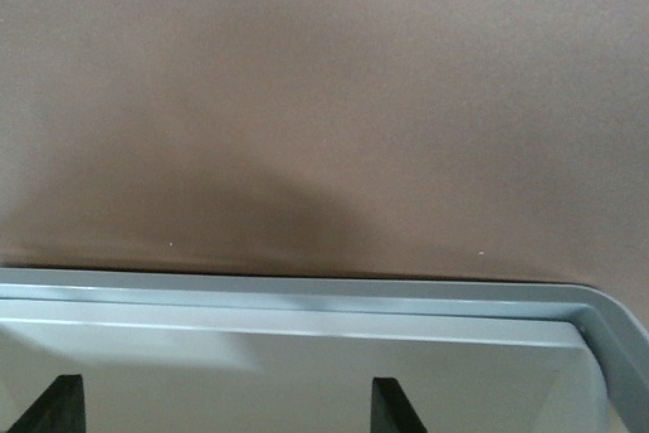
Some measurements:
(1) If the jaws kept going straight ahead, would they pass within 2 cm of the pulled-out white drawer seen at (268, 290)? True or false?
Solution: False
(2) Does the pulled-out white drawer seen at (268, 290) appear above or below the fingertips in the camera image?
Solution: Above
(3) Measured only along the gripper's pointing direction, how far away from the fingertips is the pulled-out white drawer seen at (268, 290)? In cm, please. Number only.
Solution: 3.2
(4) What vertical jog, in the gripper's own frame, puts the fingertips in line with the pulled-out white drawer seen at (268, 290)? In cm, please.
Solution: up: 3.2
